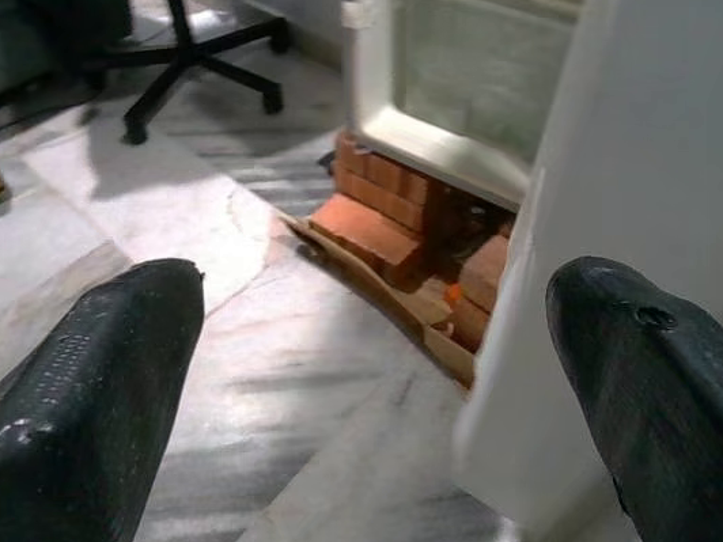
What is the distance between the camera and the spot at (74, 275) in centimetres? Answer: I'd say 102.4 cm.
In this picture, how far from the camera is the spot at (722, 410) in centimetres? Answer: It's about 6.2 cm away.
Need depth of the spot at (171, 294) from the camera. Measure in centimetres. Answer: Estimated at 8.6 cm.
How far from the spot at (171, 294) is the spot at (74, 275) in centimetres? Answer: About 107.0 cm.
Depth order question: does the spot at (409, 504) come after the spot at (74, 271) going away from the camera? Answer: nope
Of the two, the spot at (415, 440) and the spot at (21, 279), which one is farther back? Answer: Farther: the spot at (21, 279)
